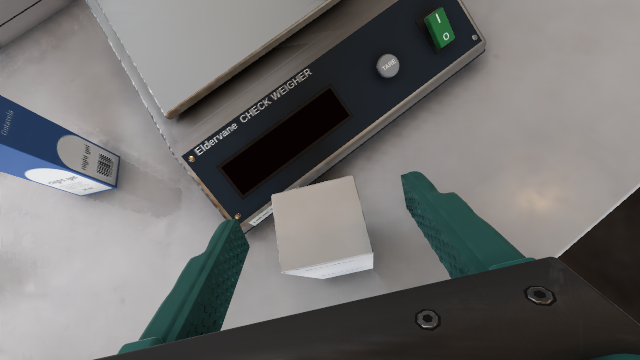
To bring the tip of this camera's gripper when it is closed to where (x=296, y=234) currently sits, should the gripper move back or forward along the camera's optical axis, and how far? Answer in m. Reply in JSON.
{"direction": "back", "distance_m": 0.022}

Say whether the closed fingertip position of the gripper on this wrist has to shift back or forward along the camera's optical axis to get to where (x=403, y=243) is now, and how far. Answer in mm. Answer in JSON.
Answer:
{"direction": "forward", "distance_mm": 73}

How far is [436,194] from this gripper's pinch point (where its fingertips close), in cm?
6.0

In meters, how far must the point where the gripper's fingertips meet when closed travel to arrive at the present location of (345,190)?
0.025

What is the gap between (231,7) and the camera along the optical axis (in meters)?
0.245

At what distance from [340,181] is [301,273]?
51mm

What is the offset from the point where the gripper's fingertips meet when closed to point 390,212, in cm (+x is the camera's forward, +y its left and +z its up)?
(8.3, -5.8, -1.0)

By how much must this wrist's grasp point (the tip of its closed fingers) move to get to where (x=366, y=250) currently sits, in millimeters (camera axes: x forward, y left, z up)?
(-30, -19, -13)

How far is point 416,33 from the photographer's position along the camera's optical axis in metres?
0.242

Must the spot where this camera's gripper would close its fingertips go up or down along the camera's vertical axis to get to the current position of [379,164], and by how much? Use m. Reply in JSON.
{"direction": "up", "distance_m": 0.031}

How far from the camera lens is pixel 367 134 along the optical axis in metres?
0.243

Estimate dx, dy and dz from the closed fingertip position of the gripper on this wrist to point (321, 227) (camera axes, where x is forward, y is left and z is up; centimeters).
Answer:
(-2.3, 0.0, -0.4)

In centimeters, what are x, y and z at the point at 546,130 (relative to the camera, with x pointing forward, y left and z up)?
(23.6, -19.0, 4.2)

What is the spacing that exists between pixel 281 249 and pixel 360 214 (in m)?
0.039

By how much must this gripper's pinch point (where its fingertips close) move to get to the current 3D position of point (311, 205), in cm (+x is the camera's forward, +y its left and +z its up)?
(-1.9, 0.5, 0.5)

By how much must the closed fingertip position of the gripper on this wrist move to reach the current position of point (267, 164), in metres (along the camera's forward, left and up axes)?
(0.077, 0.044, 0.030)

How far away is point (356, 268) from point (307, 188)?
0.080 meters

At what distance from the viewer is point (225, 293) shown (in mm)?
118

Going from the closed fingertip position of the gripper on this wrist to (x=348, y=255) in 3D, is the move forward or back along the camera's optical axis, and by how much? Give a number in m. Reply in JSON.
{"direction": "back", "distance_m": 0.029}

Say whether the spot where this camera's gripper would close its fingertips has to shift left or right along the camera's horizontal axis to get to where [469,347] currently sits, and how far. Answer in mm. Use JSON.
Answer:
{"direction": "right", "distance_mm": 24}
